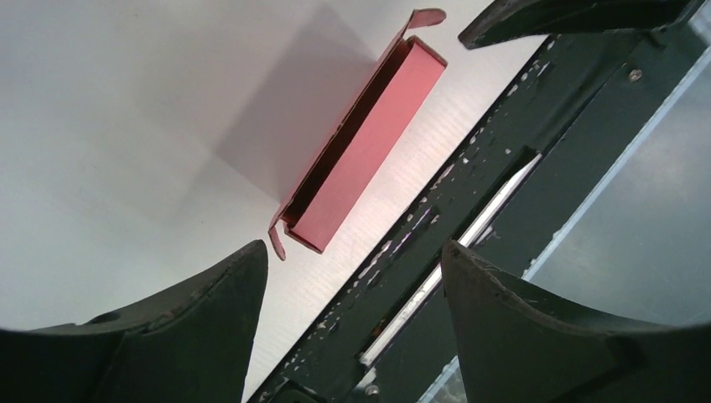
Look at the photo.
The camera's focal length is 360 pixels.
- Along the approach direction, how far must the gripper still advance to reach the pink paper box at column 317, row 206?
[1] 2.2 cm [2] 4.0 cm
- 2
